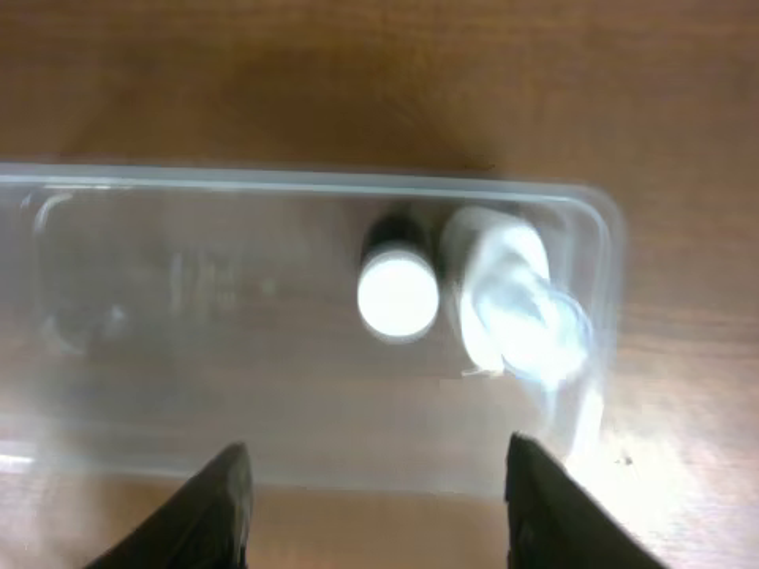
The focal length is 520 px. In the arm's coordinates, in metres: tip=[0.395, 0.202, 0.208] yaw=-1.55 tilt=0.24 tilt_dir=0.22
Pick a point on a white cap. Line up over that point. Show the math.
White cap: pixel (397, 286)
Spot straight below the gripper: (372, 325)
Error right in the picture: about 0.008 m
Error up in the picture: about 0.015 m
Picture right, in the arm's axes = (cos(yaw), sin(yaw)) = (cos(-1.55), sin(-1.55)) = (0.021, -1.000)
Picture up, in the arm's axes = (-sin(yaw), cos(yaw)) = (1.000, 0.021)
Move = error right * picture right + error up * picture up = 0.008 * (0.021, -1.000) + 0.015 * (1.000, 0.021) = (0.015, -0.008) m
New position = tip + move = (0.395, 0.202) + (0.015, -0.008) = (0.410, 0.194) m
Distance to move = sqrt(0.015^2 + (-0.008)^2) = 0.017 m
Lined up to begin with (within 0.02 m)? 0.017 < 0.02, so yes
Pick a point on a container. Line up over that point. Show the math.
Container: pixel (113, 326)
Spot straight below the gripper: (372, 325)
Error right in the picture: about -0.167 m
Error up in the picture: about -0.039 m
Picture right, in the arm's axes = (cos(yaw), sin(yaw)) = (cos(-1.55), sin(-1.55)) = (0.021, -1.000)
Picture up, in the arm's axes = (-sin(yaw), cos(yaw)) = (1.000, 0.021)
Move = error right * picture right + error up * picture up = -0.167 * (0.021, -1.000) + (-0.039) * (1.000, 0.021) = (-0.043, 0.166) m
New position = tip + move = (0.395, 0.202) + (-0.043, 0.166) = (0.352, 0.368) m
Distance to move = sqrt((-0.043)^2 + 0.166^2) = 0.171 m
Lined up to begin with (within 0.02 m)? 0.171 >= 0.02, so no
